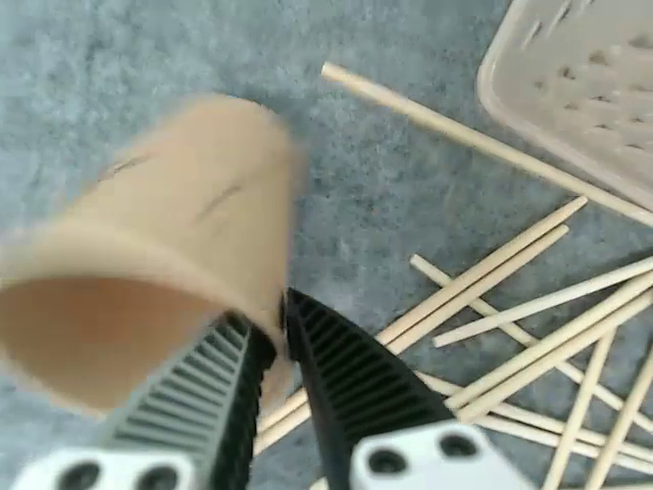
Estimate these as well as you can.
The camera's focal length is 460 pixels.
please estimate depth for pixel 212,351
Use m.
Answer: 0.104 m
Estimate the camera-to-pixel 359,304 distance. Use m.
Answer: 0.198 m
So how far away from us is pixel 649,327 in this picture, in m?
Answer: 0.217 m
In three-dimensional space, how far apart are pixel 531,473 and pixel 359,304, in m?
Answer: 0.115 m
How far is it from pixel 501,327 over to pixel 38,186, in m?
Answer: 0.200 m
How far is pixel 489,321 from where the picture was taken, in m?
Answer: 0.204 m
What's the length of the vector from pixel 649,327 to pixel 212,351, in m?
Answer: 0.212 m
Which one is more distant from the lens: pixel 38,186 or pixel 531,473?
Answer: pixel 531,473
